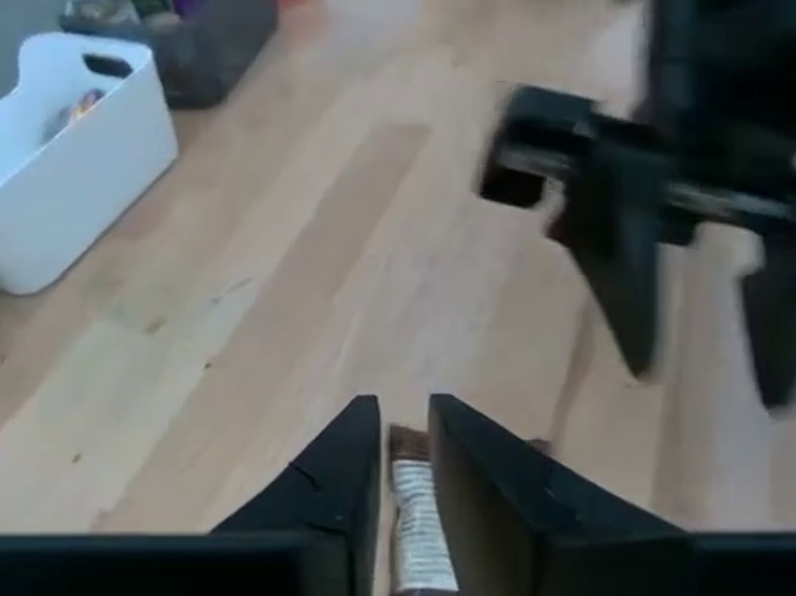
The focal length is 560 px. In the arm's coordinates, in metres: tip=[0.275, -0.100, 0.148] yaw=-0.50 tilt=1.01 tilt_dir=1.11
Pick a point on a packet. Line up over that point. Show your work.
Packet: pixel (415, 526)
Spot straight below the gripper: (397, 583)
Error right in the picture ≈ 0.009 m
Error up in the picture ≈ 0.023 m
Picture right, in the arm's axes = (cos(yaw), sin(yaw)) = (cos(-0.50), sin(-0.50)) = (0.878, -0.479)
Picture up, in the arm's axes = (-sin(yaw), cos(yaw)) = (0.479, 0.878)
Move = error right · picture right + error up · picture up = 0.009 · (0.878, -0.479) + 0.023 · (0.479, 0.878) = (0.019, 0.016) m
New position = tip + move = (0.275, -0.100) + (0.019, 0.016) = (0.294, -0.084) m
Length of the move = √(0.019² + 0.016²) = 0.025 m
Lined up already (within 0.02 m)? 0.025 ≥ 0.02, so no
